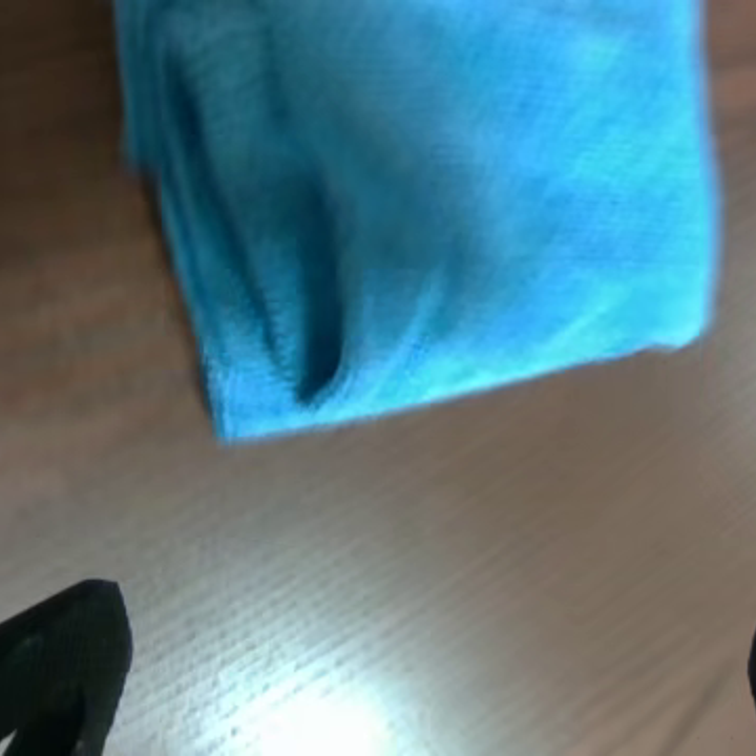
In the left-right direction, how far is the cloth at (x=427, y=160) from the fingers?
That's 0.1 centimeters to the left.
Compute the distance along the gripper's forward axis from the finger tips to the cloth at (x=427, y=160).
Close to 8.0 centimeters.
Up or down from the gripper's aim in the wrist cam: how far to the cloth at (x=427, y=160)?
The cloth at (x=427, y=160) is 5.0 centimeters up.
